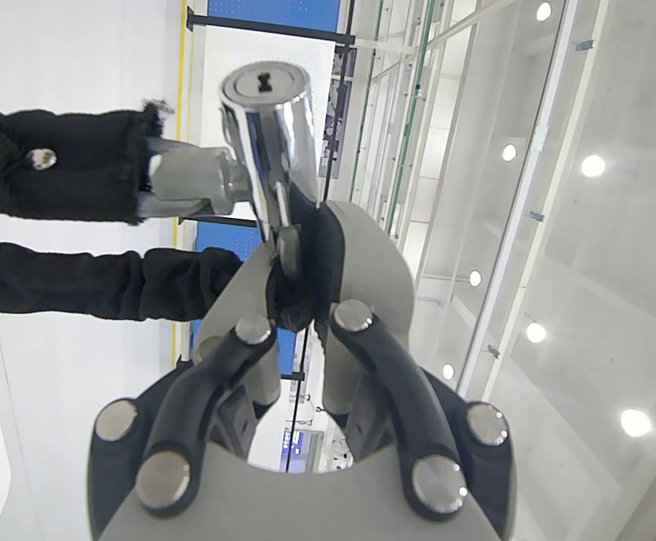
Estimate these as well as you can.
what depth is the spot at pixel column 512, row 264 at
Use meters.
3.99 meters
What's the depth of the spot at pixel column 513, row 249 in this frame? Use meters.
3.92 meters
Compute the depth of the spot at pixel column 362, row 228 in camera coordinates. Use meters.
0.10 meters
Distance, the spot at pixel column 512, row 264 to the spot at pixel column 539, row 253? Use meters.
0.29 meters
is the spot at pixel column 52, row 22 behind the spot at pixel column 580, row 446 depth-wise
nope
